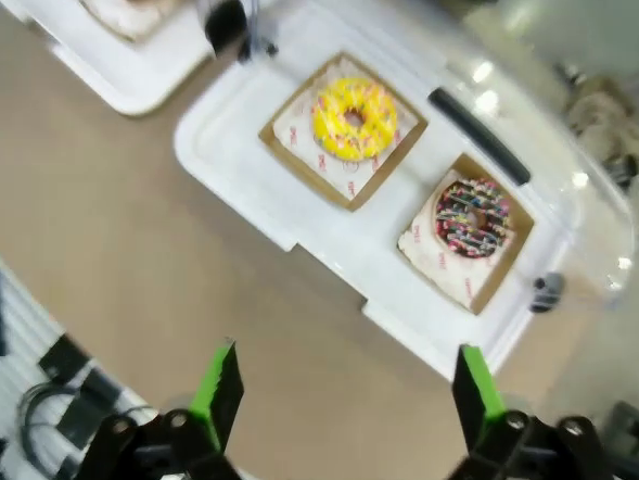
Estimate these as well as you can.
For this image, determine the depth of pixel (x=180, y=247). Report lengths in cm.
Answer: around 41.2 cm
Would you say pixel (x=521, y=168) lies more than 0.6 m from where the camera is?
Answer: no
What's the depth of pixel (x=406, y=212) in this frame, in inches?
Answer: around 16.8 in
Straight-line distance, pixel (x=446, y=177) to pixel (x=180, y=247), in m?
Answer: around 0.306 m
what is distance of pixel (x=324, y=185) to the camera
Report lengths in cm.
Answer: around 41.7 cm
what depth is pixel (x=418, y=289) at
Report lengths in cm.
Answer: around 42.8 cm
